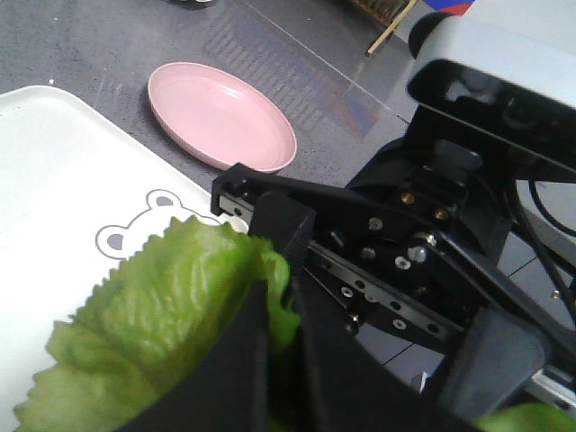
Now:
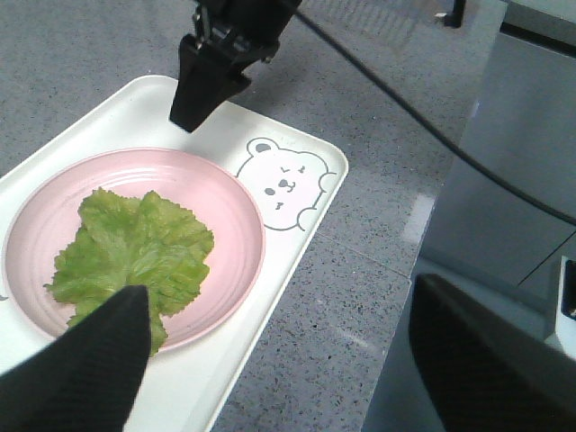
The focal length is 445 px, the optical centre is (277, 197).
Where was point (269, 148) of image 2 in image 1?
[171, 203]
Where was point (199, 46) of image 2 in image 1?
moved
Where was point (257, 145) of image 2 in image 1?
[159, 197]
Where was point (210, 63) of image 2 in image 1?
moved
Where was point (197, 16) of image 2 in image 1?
moved
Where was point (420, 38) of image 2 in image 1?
[334, 133]
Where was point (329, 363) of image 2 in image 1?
out of view
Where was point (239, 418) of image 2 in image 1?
out of view
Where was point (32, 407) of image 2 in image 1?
on the gripper
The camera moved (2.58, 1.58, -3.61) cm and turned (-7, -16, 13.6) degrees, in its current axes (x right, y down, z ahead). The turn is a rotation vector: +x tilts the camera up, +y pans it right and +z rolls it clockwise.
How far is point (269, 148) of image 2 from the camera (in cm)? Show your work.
Match in image 1: (171, 203)
Lens distortion: small
Without the rotation = (171, 203) rotated by (7, 16, -13.6) degrees = (294, 159)
Shift in x = 294 − 269 = 25 px
Pixels from centre = 294 − 277 = 17 px
Depth = (focal length × move right − pixels from centre × move ahead) ÷ shift = (445 × 2.58 − 17 × (-3.61)) ÷ 25 = (1148.1 − (-61.37)) ÷ 25 = 1209.47 ÷ 25 = 48.4 cm
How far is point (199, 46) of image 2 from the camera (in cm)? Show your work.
Match in image 1: it moved, so can't triangulate
Depth ≈ 30.7 cm
